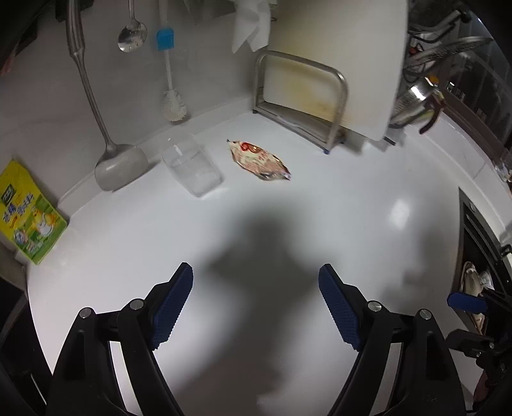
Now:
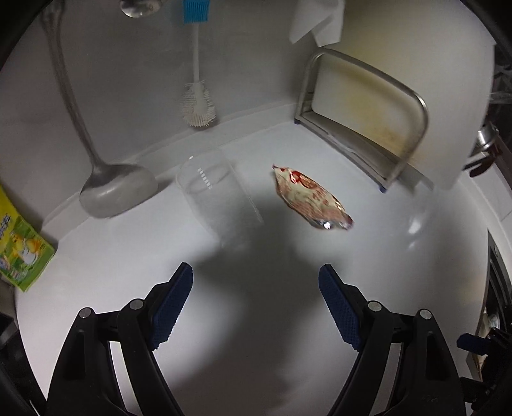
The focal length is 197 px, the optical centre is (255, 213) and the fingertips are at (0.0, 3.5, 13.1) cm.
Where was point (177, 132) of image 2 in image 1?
[160, 127]
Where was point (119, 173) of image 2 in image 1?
[123, 151]
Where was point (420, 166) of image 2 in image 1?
[351, 125]
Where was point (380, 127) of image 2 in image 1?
[313, 102]
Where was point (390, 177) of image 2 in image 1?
[328, 140]
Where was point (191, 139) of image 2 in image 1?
[171, 131]
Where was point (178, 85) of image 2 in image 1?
[158, 93]
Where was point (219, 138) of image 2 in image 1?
[191, 128]
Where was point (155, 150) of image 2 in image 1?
[146, 140]
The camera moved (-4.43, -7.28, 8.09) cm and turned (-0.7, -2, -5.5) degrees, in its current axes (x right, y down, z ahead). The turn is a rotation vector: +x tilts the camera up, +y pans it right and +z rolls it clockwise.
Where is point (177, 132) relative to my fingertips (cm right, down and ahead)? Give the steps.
Match in image 1: (160, 127)
Lens distortion: too large to triangulate
Depth ≈ 23.4 cm
Right of the camera ≈ -10.6 cm
Down from the camera ≈ -11.0 cm
Offset = (right, down, depth) - fingertips = (-10.6, -11.0, 23.4) - (0.0, 3.5, 13.1) = (-10.6, -14.5, 10.3) cm
Between the fingers? no
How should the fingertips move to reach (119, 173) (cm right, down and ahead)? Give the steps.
Match in image 1: (123, 151)
Lens distortion: too large to triangulate
Depth ≈ 14.9 cm
Right of the camera ≈ -12.7 cm
Down from the camera ≈ -3.8 cm
Offset = (right, down, depth) - fingertips = (-12.7, -3.8, 14.9) - (0.0, 3.5, 13.1) = (-12.7, -7.3, 1.8) cm
Between the fingers? no
